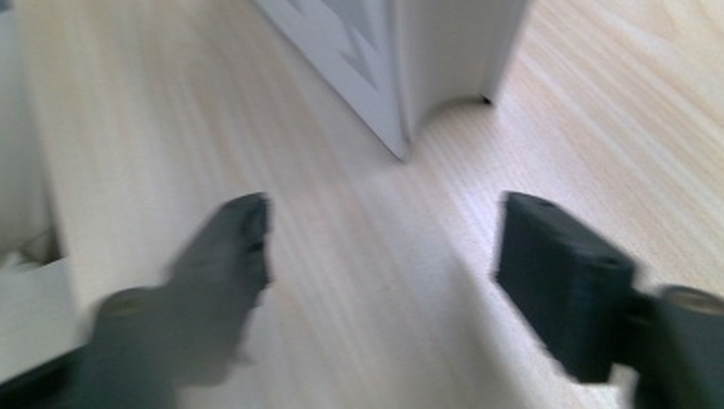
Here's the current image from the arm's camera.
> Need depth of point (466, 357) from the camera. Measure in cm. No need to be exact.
That's 13 centimeters.
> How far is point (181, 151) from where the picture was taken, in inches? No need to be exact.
It's about 6 inches away.
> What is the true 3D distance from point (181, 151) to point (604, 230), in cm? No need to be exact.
My estimate is 16 centimeters.
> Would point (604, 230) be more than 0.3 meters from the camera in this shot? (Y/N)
N
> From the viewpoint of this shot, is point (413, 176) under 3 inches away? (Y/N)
N
